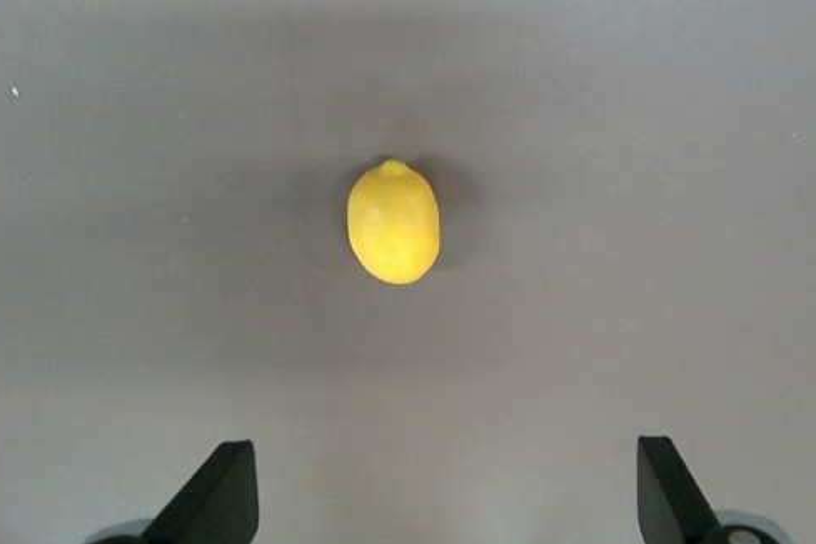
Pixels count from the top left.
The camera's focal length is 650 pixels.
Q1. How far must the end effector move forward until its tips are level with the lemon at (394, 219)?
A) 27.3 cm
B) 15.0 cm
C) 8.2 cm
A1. A

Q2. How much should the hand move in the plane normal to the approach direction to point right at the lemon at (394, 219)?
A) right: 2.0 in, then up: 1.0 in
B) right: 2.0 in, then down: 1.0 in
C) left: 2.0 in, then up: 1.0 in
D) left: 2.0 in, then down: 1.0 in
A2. C

